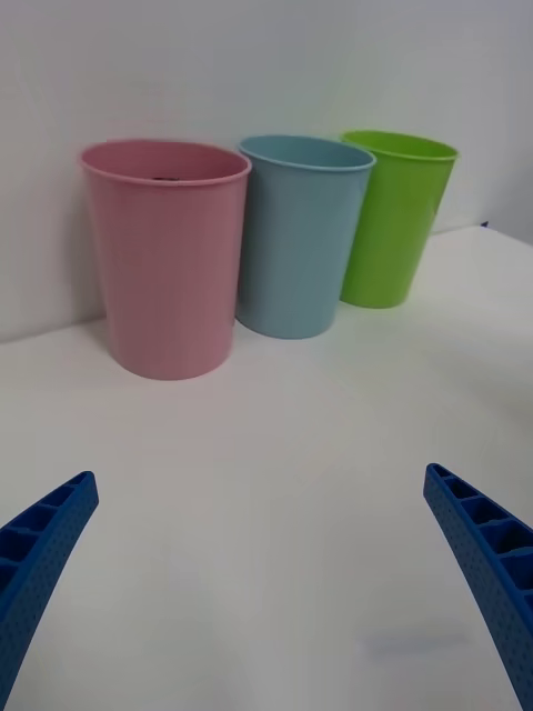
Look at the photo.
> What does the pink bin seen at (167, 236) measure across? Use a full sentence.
The breadth of the pink bin seen at (167, 236) is about 14.4 cm.
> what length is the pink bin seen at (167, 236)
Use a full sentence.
Measured end to end, the pink bin seen at (167, 236) is approximately 26.4 cm.
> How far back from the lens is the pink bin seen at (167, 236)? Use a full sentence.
Relative to the camera, the pink bin seen at (167, 236) sits at a depth of 39.4 cm.
